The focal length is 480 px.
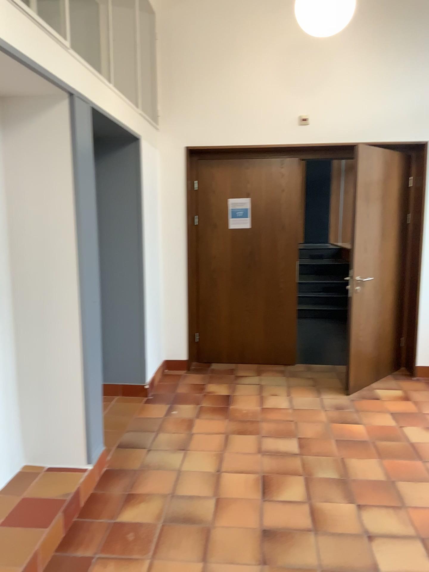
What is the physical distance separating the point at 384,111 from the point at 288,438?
2977 mm

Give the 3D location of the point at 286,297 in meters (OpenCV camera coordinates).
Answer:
(0.74, 0.18, 4.85)

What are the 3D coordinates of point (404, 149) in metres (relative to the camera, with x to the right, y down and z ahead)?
(1.70, -1.16, 4.24)

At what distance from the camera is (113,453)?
3051mm

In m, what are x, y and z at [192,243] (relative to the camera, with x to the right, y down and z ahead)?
(-0.22, -0.37, 4.85)

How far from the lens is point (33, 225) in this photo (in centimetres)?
258

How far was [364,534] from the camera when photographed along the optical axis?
2297 millimetres

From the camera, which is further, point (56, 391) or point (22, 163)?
point (56, 391)

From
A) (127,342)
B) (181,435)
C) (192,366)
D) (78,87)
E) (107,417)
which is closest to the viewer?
(78,87)

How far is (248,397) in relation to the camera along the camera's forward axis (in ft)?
13.2

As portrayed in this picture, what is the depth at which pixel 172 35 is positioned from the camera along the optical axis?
14.4 feet

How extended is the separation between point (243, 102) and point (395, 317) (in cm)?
247

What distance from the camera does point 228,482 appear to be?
108 inches

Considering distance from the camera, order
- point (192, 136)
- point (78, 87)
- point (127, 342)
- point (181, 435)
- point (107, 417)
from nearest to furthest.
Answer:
point (78, 87) → point (181, 435) → point (107, 417) → point (127, 342) → point (192, 136)

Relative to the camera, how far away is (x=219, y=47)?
4.35m

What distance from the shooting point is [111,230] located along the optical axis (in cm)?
397

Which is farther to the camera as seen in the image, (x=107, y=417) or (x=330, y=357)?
(x=330, y=357)

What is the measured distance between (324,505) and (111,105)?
2640 millimetres

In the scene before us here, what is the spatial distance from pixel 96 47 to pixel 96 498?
3.75 meters

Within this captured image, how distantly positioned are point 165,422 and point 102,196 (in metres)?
1.87

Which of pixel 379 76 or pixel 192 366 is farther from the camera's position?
pixel 192 366

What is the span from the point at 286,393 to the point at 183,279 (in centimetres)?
150

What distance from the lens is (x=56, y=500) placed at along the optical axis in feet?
7.84
